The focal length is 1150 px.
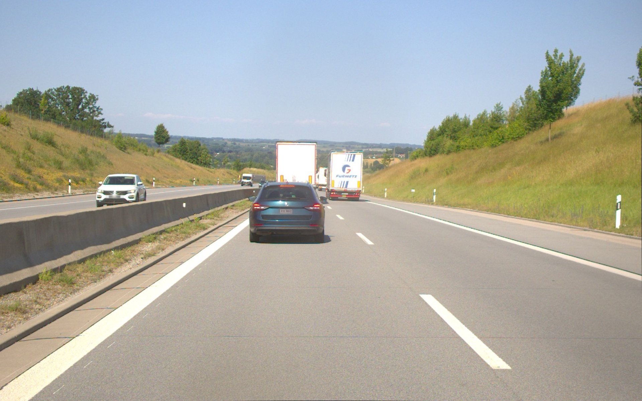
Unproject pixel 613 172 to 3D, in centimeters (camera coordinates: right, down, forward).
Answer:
(1330, -108, 5177)

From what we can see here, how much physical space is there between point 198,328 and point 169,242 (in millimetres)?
13940

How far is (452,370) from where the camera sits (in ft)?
30.2

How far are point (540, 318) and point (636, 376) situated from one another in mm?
3687

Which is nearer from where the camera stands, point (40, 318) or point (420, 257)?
point (40, 318)

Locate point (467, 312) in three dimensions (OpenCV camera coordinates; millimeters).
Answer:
(1715, 1333, 13214)

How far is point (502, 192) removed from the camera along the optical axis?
234 feet

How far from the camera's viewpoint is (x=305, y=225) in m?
25.2

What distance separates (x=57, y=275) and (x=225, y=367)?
7.08 m

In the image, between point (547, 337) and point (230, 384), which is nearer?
point (230, 384)

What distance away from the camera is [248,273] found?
18.2 meters

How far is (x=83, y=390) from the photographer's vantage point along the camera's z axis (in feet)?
26.6

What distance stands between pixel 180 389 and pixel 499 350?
10.7ft

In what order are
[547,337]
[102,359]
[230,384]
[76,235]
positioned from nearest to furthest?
[230,384], [102,359], [547,337], [76,235]

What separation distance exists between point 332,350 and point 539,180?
57300 millimetres

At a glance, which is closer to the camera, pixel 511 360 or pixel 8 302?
pixel 511 360

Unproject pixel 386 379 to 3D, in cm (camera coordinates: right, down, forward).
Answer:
(52, 139, 872)

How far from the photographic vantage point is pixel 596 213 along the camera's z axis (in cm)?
4310

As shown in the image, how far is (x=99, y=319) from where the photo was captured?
1239 cm

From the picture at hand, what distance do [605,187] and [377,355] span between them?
42.2 m

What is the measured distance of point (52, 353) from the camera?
10.1m

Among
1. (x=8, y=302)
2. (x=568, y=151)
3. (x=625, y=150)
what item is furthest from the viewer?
(x=568, y=151)

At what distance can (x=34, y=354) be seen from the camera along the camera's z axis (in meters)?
10.1
